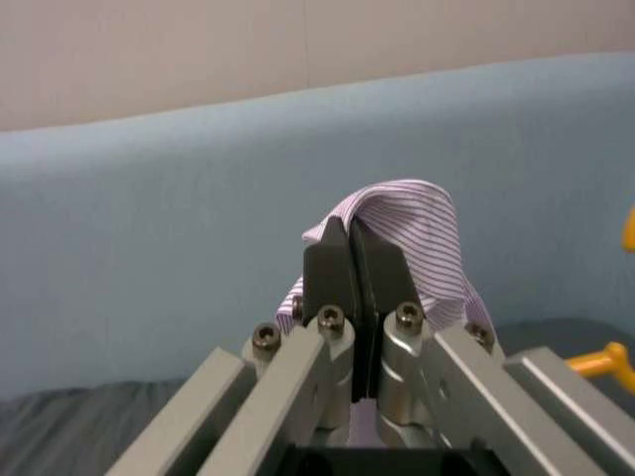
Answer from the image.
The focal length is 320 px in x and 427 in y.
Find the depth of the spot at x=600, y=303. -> roughly 0.679 m
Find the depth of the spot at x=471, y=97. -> roughly 0.533 m
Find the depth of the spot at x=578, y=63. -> roughly 0.534 m
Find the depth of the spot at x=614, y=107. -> roughly 0.540 m
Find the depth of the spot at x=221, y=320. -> roughly 0.628 m
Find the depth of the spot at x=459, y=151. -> roughly 0.552 m
